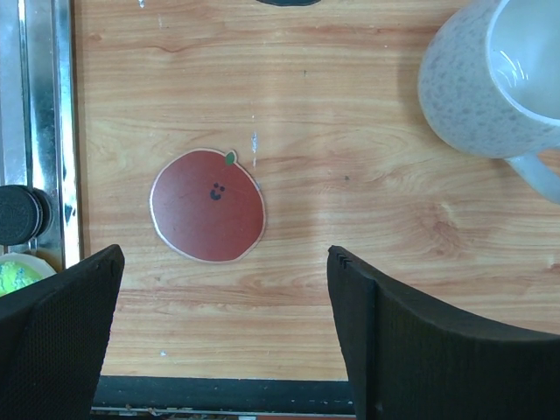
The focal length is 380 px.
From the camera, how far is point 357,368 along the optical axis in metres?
0.11

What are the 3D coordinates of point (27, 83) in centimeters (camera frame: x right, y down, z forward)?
(-19.3, -9.7, 26.7)

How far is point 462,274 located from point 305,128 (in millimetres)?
155

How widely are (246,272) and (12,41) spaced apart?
0.825 feet

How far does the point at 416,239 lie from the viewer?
283 mm

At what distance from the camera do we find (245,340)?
284 mm

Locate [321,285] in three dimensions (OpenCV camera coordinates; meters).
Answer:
(0.030, 0.056, 0.283)

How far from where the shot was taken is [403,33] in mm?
274

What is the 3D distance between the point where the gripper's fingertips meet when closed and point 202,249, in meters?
0.14

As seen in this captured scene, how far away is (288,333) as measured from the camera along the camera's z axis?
284 millimetres

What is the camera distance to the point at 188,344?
0.28m

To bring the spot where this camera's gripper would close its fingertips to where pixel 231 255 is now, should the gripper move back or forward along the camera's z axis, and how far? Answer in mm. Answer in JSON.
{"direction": "forward", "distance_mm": 131}

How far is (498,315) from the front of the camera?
0.29m

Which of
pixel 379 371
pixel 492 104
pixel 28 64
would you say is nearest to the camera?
pixel 379 371

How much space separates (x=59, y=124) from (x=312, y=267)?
0.718 ft

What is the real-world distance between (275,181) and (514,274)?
0.18 metres

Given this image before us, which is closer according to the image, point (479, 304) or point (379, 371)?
point (379, 371)

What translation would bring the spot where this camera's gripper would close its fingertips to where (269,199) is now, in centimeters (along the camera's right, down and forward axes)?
(1.3, -2.7, 13.0)

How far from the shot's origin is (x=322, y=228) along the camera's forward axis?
280mm

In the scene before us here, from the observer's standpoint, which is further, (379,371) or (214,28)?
(214,28)

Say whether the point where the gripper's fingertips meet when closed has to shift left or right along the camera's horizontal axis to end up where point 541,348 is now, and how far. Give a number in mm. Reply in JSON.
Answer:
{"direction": "right", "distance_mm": 53}

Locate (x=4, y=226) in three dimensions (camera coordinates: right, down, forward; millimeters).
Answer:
(-206, 12, 259)

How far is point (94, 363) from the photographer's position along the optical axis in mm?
113

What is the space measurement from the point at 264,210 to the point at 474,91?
5.82 inches

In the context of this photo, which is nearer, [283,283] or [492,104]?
[492,104]

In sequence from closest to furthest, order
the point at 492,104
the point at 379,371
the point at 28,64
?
the point at 379,371
the point at 492,104
the point at 28,64

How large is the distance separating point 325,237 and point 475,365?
0.724 feet
